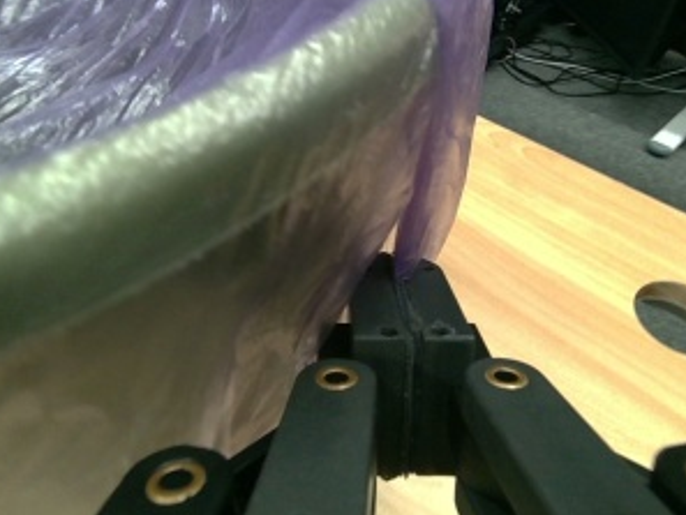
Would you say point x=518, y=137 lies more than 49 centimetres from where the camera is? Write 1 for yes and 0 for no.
0
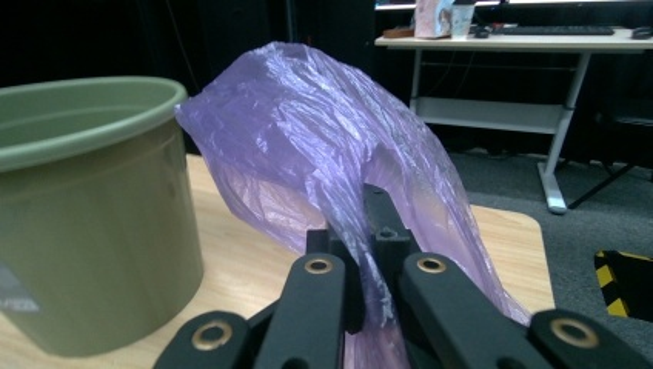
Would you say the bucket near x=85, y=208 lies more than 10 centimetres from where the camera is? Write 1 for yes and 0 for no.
1
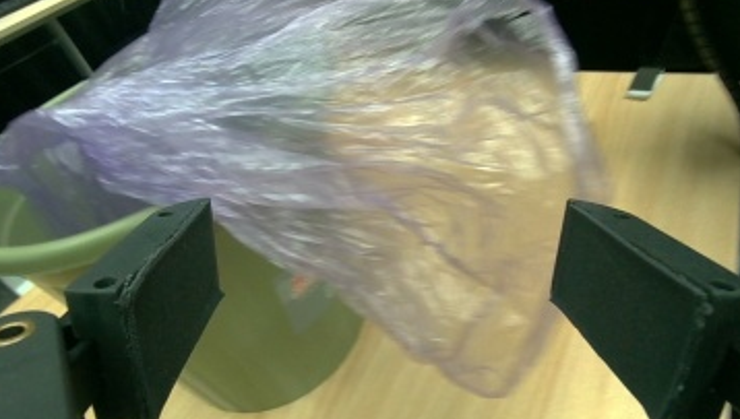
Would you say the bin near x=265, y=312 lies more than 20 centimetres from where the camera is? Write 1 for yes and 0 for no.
1
